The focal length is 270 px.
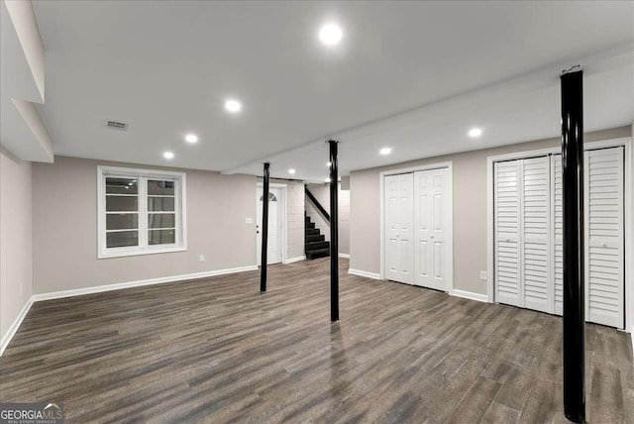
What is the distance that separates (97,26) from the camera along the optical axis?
1.42m

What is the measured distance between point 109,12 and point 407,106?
2.16 meters

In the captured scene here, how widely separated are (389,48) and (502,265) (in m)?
3.71

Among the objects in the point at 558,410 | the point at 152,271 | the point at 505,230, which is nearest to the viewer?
the point at 558,410

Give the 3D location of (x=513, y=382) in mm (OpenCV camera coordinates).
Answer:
(1562, 1357, 2176)

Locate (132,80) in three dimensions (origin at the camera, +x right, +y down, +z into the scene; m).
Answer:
(-1.35, -0.96, 2.00)

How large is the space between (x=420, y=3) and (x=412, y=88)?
91 cm

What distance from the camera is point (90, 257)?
4727mm

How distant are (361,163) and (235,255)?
3565 millimetres

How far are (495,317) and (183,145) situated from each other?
4770mm

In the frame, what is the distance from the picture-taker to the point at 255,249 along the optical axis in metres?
6.76

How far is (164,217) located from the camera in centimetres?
570

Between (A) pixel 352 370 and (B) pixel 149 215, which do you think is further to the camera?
(B) pixel 149 215

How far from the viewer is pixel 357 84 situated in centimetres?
208

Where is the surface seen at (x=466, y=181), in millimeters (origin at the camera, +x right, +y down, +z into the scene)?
(2360, -478, 4336)

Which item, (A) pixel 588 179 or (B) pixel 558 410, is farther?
(A) pixel 588 179

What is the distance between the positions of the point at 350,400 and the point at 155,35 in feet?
8.61

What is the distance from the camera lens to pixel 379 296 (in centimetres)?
443

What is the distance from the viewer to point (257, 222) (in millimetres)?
6953

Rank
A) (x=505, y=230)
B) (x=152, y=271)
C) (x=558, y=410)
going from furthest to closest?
(x=152, y=271) > (x=505, y=230) > (x=558, y=410)

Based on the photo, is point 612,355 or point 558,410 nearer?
point 558,410

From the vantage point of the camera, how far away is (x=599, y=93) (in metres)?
2.23

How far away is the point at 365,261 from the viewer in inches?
233
